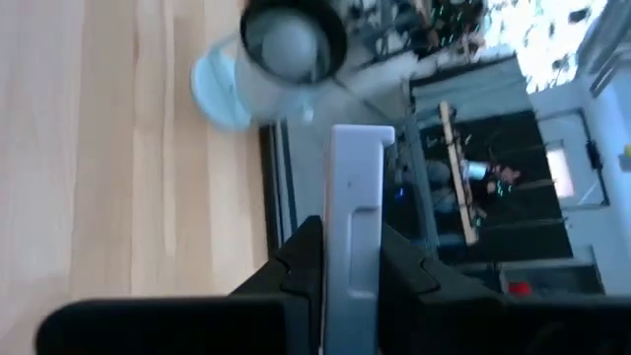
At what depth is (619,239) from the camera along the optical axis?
9.365ft

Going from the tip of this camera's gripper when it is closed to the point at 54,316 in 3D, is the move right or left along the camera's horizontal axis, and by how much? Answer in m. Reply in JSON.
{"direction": "left", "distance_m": 0.039}

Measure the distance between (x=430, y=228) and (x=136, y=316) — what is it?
3.006m

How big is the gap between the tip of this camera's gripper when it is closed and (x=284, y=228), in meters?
0.369

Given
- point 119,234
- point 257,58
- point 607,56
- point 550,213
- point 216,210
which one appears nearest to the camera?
point 119,234

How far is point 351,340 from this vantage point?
3.06 inches

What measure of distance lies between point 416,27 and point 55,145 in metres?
3.558

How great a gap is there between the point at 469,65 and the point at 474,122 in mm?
880

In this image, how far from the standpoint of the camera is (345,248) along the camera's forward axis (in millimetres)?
80

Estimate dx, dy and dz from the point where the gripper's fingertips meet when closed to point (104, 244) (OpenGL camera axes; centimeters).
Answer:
(-19.1, -4.0, -16.3)

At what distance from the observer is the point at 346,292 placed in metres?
0.078

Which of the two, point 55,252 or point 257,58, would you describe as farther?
point 257,58

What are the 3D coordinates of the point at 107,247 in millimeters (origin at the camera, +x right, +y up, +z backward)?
(-179, -61, -274)

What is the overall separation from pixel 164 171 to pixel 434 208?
2.854 m

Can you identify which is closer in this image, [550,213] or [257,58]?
[257,58]

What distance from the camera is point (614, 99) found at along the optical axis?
3.098 metres

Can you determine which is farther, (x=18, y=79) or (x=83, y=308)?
(x=18, y=79)

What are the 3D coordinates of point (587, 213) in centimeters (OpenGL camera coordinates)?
(256.5, -35.1, -297.3)

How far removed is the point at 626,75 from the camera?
10.062ft

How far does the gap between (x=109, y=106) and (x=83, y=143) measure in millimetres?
46

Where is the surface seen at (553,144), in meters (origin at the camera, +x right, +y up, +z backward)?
(2.430, 0.322, -3.214)

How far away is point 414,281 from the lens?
6.4 centimetres

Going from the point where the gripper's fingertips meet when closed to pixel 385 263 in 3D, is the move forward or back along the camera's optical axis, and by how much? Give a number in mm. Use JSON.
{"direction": "back", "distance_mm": 33}

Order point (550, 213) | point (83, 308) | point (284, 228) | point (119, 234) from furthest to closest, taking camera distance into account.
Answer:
point (550, 213) > point (284, 228) > point (119, 234) > point (83, 308)

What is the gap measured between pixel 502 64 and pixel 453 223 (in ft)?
6.580

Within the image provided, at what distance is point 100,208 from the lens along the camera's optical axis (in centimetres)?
27.4

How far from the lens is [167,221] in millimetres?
327
